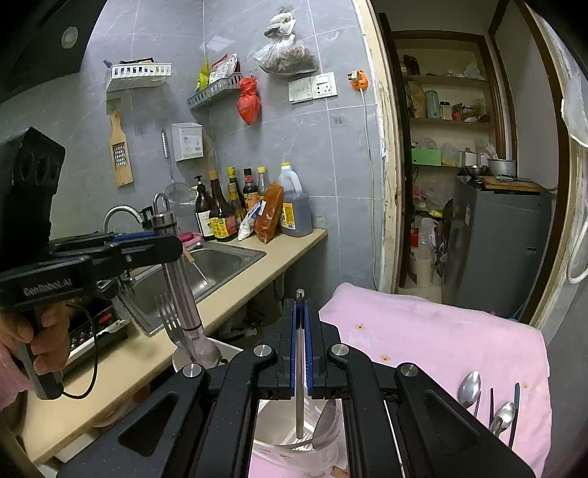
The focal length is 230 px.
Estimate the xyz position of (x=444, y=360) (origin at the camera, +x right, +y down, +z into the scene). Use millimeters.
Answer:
(225, 169, 256)

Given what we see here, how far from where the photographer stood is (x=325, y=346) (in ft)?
0.273

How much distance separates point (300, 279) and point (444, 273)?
112.5cm

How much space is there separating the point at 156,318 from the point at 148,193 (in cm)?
51.6

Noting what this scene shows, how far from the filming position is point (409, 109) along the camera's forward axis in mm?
1370

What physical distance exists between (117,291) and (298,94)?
73.1cm

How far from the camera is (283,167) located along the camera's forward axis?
71.0 centimetres

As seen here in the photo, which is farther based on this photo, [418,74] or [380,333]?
[418,74]

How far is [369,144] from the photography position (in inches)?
23.53

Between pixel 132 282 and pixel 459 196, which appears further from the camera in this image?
pixel 459 196

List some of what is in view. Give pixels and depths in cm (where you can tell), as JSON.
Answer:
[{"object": "pink cloth", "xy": [423, 331], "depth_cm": 31.4}, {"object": "clear container", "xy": [294, 450]}, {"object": "thin steel utensil", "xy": [300, 401]}]

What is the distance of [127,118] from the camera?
54.9cm

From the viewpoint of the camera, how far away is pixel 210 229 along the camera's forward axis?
81.9 cm

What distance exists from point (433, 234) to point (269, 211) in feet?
4.040

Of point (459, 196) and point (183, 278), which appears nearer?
point (183, 278)

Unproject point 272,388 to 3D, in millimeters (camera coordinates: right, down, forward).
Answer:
(-8, 46, 64)

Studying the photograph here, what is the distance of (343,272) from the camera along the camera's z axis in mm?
834

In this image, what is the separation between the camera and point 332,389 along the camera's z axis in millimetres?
64
